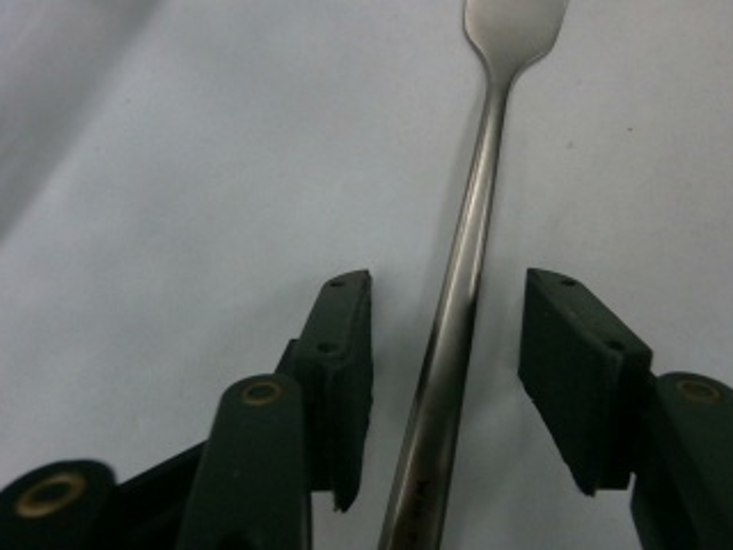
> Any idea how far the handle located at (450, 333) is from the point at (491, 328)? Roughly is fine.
0.01 metres
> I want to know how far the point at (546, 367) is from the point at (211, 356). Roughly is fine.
0.07 metres
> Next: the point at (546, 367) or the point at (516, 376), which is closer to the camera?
The point at (546, 367)
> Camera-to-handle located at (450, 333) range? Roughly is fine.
0.11 metres
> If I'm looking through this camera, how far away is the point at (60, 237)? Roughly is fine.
0.12 metres
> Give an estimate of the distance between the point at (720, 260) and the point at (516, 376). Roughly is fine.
0.05 metres
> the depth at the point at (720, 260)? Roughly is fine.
0.11 metres
